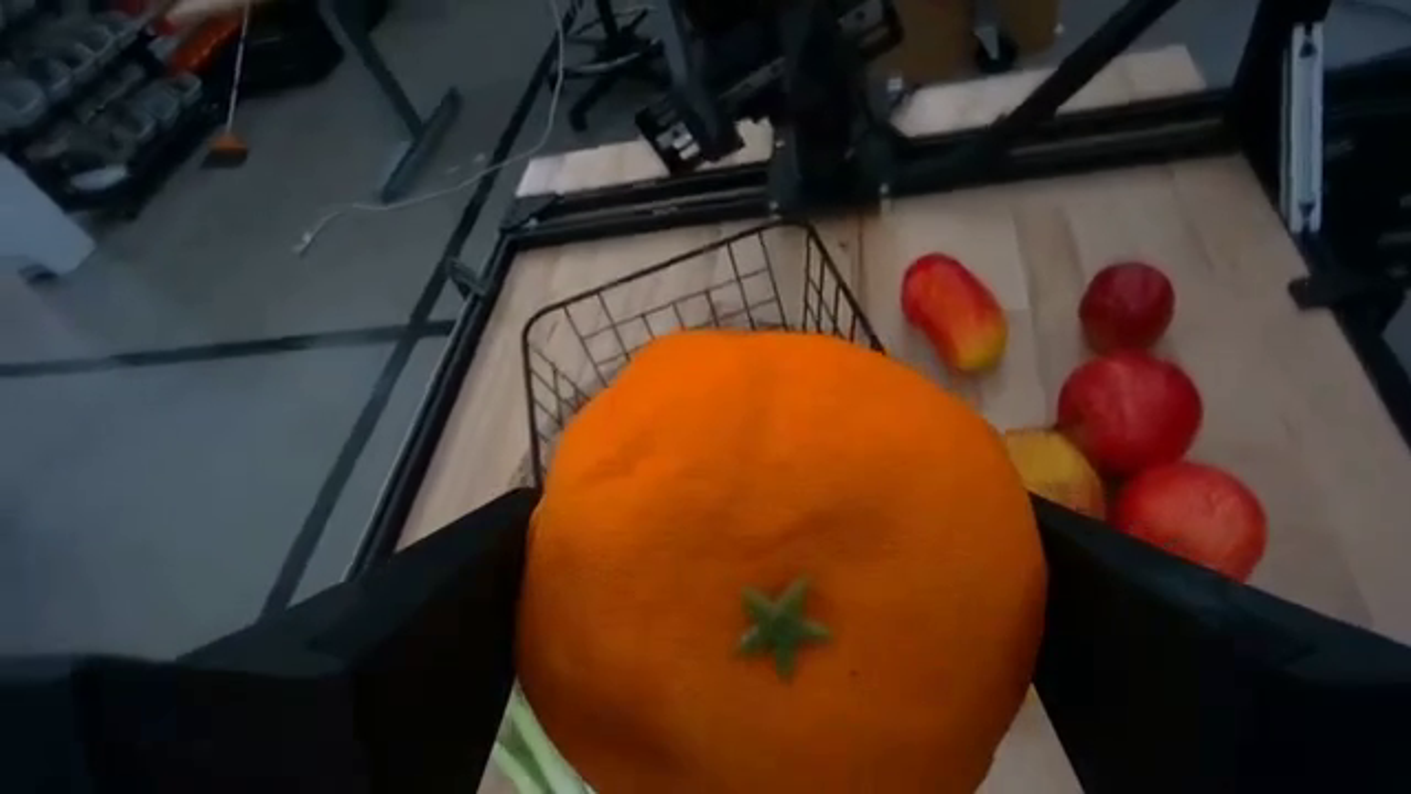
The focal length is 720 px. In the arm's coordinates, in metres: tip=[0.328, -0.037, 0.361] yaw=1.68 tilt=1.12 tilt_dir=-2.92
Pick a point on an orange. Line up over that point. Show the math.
Orange: at (777, 475)
Going straight down, the gripper lands at: (776, 528)
Gap right in the image ≈ 0.004 m
Gap up in the image ≈ -0.015 m, after correcting for the viewing angle (in raw pixels, the point is above the landing spot)
Image right, in the arm's axes = (cos(yaw), sin(yaw)) = (cos(1.68), sin(1.68)) = (-0.109, 0.994)
Image up, in the arm's axes = (-sin(yaw), cos(yaw)) = (-0.994, -0.109)
Move = gap right * image right + gap up * image up = 0.004 * (-0.109, 0.994) + (-0.015) * (-0.994, -0.109) = (0.014, 0.006) m
Goal = tip + move = (0.328, -0.037) + (0.014, 0.006) = (0.342, -0.031) m
Distance to move = sqrt(0.014^2 + 0.006^2) = 0.015 m
Already lined up (within 0.02 m)? 0.015 < 0.02, so yes
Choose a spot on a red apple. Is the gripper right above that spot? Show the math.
Red apple: at (1187, 508)
Going straight down, the gripper lands at: (776, 528)
Gap right in the image ≈ 0.188 m
Gap up in the image ≈ 0.161 m
Image right, in the arm's axes = (cos(yaw), sin(yaw)) = (cos(1.68), sin(1.68)) = (-0.109, 0.994)
Image up, in the arm's axes = (-sin(yaw), cos(yaw)) = (-0.994, -0.109)
Move = gap right * image right + gap up * image up = 0.188 * (-0.109, 0.994) + 0.161 * (-0.994, -0.109) = (-0.181, 0.169) m
Goal = tip + move = (0.328, -0.037) + (-0.181, 0.169) = (0.147, 0.132) m
Distance to move = sqrt((-0.181)^2 + 0.169^2) = 0.248 m
Lined up (within 0.02 m)? 0.248 >= 0.02, so no
